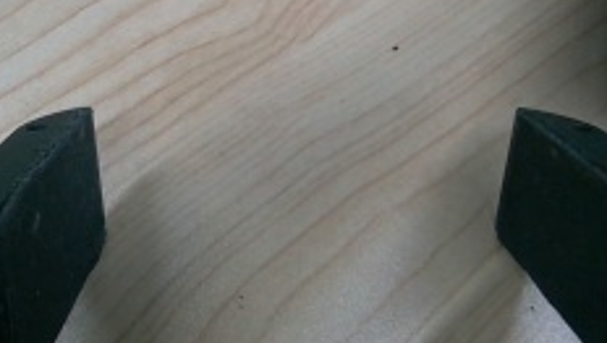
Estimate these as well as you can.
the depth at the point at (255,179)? 108 mm
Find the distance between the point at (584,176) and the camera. 78 mm
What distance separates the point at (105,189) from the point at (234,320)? 35 mm
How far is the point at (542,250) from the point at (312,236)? 38 mm
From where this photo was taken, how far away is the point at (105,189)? 105 mm
